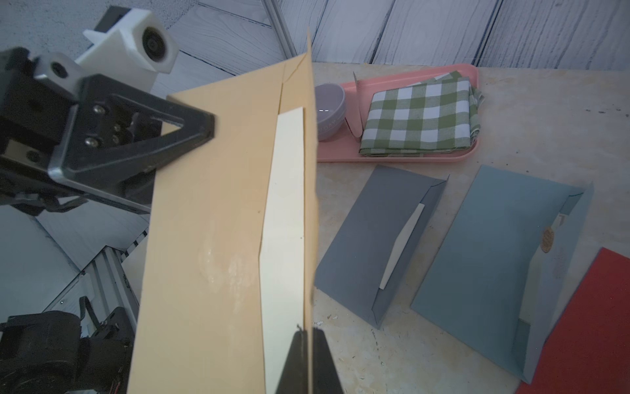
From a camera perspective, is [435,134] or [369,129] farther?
[369,129]

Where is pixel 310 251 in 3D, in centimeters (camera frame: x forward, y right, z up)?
(10.4, 0.0, -1.9)

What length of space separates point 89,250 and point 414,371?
0.705 metres

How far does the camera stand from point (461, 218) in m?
0.287

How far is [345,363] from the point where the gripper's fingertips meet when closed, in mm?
201

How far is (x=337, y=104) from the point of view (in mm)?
428

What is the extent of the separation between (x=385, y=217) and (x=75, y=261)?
697 millimetres

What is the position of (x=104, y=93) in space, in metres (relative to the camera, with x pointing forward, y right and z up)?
(0.130, -0.121, 0.064)

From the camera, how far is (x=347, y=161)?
0.393 meters

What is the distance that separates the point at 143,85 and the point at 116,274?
0.478m

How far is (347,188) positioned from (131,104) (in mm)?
294

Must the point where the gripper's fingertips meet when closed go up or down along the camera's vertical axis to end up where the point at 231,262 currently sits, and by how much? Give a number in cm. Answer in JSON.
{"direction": "up", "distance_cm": 2.3}

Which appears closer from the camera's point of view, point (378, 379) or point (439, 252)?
point (378, 379)

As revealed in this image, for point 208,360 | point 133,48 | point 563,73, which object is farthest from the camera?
point 563,73

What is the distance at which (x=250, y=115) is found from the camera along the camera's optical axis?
135mm

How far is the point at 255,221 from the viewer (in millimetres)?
121

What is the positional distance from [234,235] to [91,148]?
0.093 m

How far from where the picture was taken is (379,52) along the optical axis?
526mm

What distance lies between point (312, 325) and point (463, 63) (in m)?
0.544

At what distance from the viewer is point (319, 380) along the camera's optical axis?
6.6cm

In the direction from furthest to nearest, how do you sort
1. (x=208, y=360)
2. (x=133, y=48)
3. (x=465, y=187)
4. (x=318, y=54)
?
(x=318, y=54), (x=465, y=187), (x=133, y=48), (x=208, y=360)

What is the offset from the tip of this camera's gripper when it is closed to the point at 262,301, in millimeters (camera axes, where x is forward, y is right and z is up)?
(15, -24, 8)

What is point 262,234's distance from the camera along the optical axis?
4.63 inches

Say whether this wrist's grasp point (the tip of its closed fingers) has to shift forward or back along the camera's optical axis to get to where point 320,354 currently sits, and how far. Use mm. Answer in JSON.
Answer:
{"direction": "back", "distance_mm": 18}

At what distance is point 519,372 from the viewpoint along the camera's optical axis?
8.01 inches

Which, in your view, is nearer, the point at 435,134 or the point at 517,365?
the point at 517,365

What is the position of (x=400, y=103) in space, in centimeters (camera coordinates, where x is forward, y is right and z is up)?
(40.0, 16.4, 17.8)
